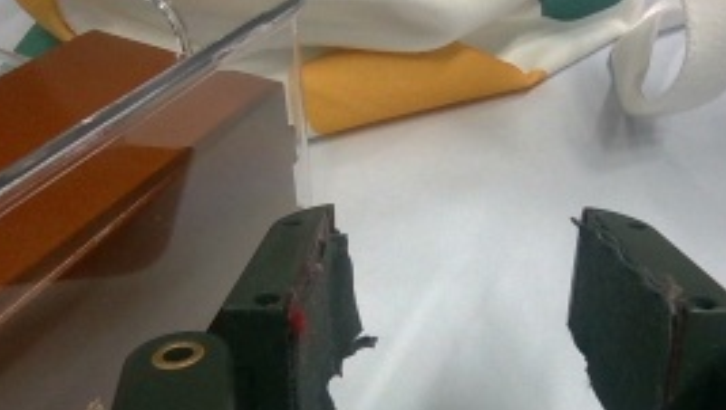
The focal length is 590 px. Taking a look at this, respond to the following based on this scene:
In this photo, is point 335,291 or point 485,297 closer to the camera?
point 335,291

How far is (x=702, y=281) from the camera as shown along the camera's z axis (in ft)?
0.237

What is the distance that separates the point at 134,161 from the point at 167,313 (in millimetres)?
27

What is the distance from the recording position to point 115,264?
0.297 feet

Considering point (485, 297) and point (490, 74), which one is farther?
point (490, 74)

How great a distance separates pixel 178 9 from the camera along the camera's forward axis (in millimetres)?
127

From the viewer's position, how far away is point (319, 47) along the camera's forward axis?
7.34 inches

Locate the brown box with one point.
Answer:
(1,156)

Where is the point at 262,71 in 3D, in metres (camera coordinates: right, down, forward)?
(-0.019, -0.025, 0.113)

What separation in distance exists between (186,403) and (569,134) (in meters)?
0.179

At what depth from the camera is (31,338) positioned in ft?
0.265

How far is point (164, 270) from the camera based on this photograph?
0.101m

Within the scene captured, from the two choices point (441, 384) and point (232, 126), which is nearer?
point (232, 126)

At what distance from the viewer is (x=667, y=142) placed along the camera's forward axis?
20.3 cm

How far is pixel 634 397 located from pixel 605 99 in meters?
0.170

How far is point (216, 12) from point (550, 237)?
108 mm

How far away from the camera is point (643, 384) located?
74 millimetres

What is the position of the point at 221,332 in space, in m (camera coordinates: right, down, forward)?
(-0.017, 0.015, 0.070)
